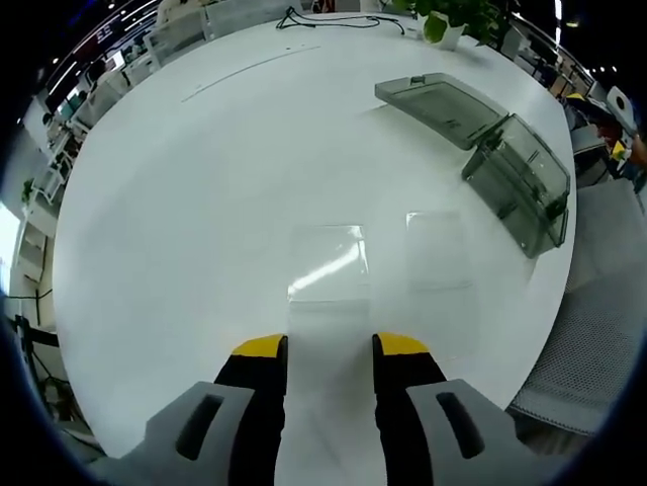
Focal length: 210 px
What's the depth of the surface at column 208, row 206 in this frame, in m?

0.157 m

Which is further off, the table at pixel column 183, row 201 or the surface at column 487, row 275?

the table at pixel column 183, row 201

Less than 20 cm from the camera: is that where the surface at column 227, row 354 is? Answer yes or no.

yes

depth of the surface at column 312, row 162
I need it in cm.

17.0 cm

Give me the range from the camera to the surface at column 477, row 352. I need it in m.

0.111 m

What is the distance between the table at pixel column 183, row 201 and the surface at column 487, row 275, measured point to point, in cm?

26.7 cm

